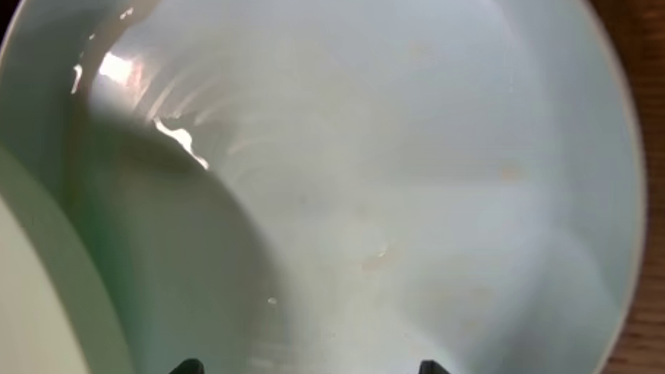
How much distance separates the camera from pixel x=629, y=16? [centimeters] It's 11.7 cm away.
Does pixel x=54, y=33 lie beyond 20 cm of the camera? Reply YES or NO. NO
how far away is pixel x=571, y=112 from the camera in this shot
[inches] The depth is 4.9 in.
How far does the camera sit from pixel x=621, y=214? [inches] Pixel x=621, y=214 sits about 4.8 in away.
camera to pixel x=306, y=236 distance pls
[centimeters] About 14.7 cm from the camera.
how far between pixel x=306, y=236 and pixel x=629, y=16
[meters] They're about 0.101 m apart.
